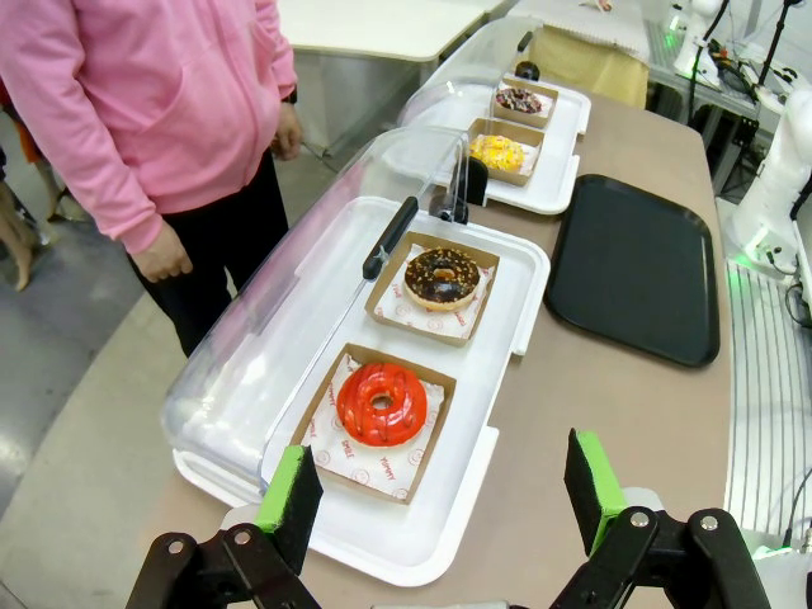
Q: A person stands in front of the camera, facing it. Which of their hands, left or right, is nearer to the black tray @ x=632, y=278?
A: Left
Q: If you crop this photo a little at a time from the bottom edge, which of the red-glazed donut @ x=390, y=425 or the chocolate donut @ x=440, y=279 gets cut off first?
A: The red-glazed donut
